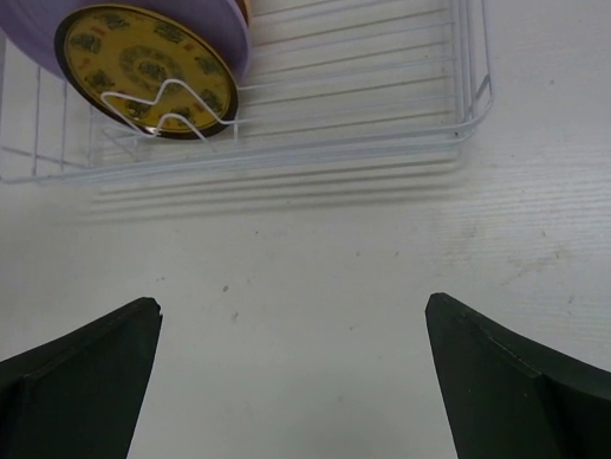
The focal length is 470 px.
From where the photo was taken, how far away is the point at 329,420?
385 millimetres

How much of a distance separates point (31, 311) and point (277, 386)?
0.29 meters

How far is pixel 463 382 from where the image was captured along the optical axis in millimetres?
113

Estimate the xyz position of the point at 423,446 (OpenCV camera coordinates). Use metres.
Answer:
(0.093, 0.170, 0.359)

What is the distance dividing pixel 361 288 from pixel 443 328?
0.856 ft

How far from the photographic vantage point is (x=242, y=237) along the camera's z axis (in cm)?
43.2

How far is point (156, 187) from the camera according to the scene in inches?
18.48

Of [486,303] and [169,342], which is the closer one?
[486,303]

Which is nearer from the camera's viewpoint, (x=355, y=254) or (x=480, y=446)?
(x=480, y=446)

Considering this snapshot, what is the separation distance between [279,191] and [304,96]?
89mm

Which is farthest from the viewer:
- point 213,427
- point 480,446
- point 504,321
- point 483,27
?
point 213,427

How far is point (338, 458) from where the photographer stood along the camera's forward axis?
378mm

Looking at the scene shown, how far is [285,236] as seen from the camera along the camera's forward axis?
1.372ft

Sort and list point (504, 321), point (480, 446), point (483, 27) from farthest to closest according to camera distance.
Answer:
point (483, 27) > point (504, 321) > point (480, 446)

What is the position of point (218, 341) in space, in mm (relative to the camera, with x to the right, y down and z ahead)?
(-80, 103, 427)

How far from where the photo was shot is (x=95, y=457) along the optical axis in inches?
4.06

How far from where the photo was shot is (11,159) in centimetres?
54.0

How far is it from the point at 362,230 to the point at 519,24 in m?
0.21

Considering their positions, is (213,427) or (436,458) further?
(213,427)

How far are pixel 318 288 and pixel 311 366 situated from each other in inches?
2.63

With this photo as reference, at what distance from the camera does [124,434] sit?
0.12 meters

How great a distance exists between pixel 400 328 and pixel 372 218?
93 millimetres

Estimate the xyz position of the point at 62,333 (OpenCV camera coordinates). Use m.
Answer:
(-0.256, 0.109, 0.486)
